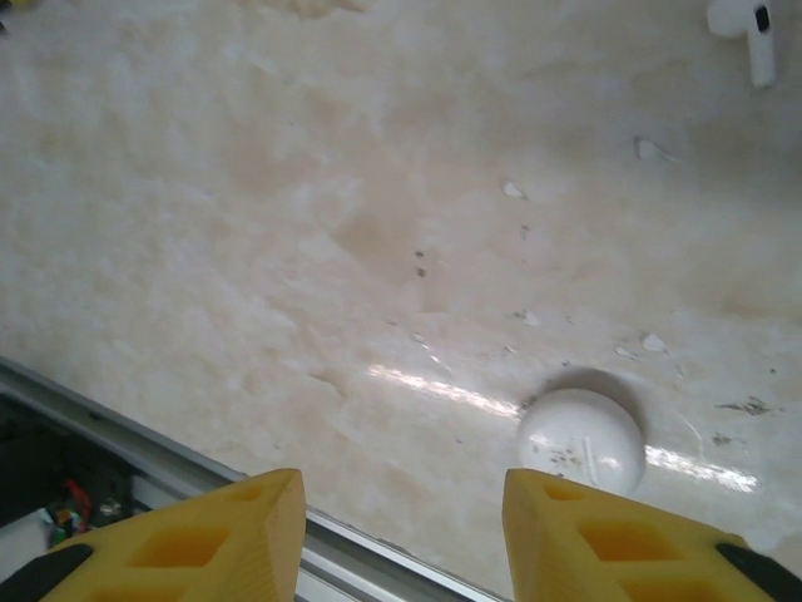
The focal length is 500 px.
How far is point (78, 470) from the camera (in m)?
0.400
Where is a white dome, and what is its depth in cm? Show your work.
Pixel: (582, 439)
Endpoints: (522, 418), (645, 455)
Size in the image = √((645 − 522)² + (455 − 418)²) = 128 px
True size ≈ 4.8 cm
Distance from the camera = focal length × true size ÷ size in the image = 500 × 4.8 ÷ 128 = 18.8 cm
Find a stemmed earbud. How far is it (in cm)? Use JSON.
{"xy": [749, 35], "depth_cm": 15.3}
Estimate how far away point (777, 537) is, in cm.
18.2
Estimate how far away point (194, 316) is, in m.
0.311
